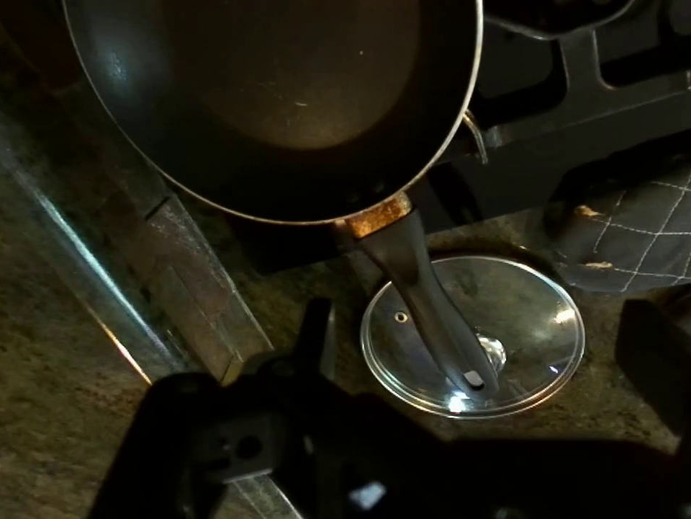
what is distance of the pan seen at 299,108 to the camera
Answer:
31.9 centimetres
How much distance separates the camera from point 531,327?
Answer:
45.2 centimetres
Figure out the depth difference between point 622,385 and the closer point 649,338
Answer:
33.9 centimetres
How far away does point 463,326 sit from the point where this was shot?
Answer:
32.1 centimetres
